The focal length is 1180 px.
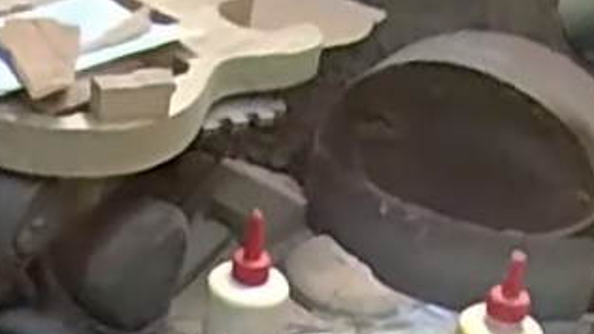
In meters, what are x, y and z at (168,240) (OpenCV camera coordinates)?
(-0.123, 0.071, 1.123)

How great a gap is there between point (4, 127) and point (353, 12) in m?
0.461

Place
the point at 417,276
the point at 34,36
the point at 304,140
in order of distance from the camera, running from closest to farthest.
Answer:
the point at 34,36 → the point at 417,276 → the point at 304,140

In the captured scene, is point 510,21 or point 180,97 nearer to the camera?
point 180,97

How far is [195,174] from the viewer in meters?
1.197

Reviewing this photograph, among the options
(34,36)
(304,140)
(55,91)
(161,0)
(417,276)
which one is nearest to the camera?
(55,91)

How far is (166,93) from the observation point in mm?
898

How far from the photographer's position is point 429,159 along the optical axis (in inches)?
56.55

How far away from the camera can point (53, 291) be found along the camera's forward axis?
1.134 meters

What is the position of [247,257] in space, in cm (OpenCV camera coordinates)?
(-3.8, 7.1, 92.1)

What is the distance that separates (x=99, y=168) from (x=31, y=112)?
0.245ft

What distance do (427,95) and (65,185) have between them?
601mm

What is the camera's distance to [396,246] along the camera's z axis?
49.74 inches

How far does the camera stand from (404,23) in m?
1.359

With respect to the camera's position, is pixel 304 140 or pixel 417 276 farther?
pixel 304 140

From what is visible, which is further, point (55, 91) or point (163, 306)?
point (163, 306)

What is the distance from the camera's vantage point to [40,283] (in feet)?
3.697

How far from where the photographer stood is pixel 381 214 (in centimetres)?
125.7

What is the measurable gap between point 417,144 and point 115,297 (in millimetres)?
447

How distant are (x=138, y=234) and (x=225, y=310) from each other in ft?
0.714

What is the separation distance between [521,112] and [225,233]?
36.3 cm

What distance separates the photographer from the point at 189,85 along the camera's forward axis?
0.953 metres

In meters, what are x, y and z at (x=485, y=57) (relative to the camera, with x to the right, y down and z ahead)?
(0.205, -0.120, 1.329)
